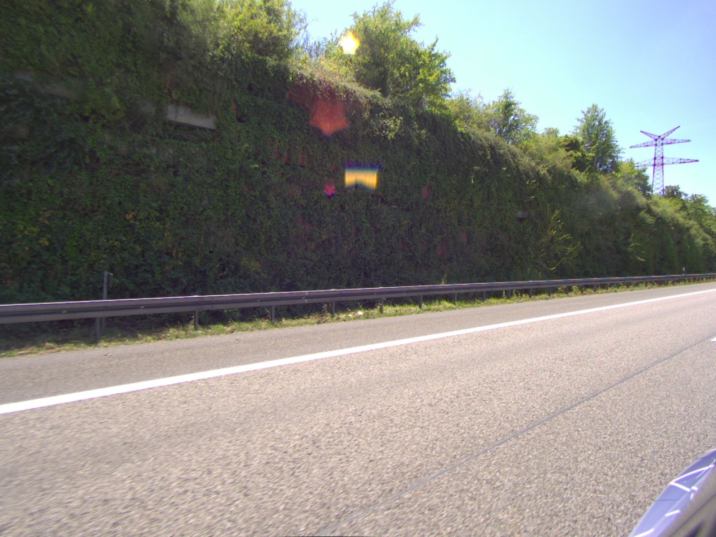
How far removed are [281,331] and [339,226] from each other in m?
7.54

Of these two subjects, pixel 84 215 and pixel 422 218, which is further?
pixel 422 218

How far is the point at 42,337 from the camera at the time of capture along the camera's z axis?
826 cm

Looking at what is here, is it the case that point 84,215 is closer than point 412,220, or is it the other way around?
point 84,215

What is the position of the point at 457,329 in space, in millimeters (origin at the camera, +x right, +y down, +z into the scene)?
(2244, 1322, 10313)

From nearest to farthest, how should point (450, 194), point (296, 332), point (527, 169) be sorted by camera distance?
point (296, 332)
point (450, 194)
point (527, 169)

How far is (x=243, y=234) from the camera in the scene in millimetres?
13538

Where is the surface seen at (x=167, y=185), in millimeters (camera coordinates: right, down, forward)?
(-5271, -2228, 11942)

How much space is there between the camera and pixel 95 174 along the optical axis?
422 inches

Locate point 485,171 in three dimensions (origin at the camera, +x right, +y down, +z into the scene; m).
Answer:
(6.86, -5.07, 24.44)

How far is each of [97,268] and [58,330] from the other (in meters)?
1.73

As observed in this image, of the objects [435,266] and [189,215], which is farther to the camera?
[435,266]

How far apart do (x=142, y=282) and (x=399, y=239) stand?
1068 cm

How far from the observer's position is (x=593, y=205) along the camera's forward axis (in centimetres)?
3484

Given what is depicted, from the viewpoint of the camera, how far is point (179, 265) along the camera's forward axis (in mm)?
11837

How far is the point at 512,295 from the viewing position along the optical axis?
1936 cm

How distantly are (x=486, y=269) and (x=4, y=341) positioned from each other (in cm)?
1930

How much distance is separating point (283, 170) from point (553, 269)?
1967 cm

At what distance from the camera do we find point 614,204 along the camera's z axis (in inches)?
1519

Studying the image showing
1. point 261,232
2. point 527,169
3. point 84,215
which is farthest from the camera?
point 527,169

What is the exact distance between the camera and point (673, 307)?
16.2 metres

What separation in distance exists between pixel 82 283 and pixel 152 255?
181 centimetres

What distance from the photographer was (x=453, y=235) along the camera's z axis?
21339mm
